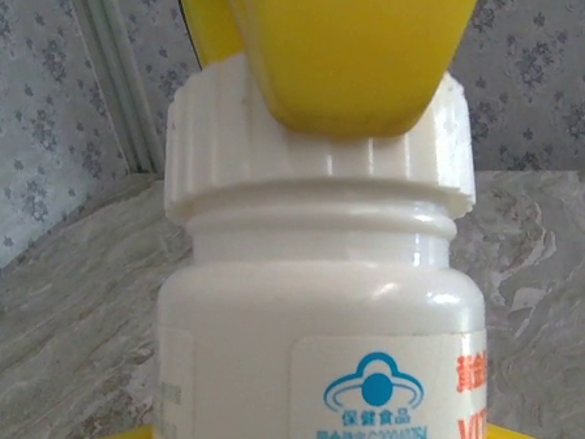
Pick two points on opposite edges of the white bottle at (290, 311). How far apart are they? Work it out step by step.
Physical span ≈ 4.0 cm
Edges: (158, 309), (484, 315)
Span in the image = √((484 − 158)² + (315 − 309)²) = 326 px
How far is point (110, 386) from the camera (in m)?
0.375
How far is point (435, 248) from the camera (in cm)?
6.2
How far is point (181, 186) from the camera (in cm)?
6.1
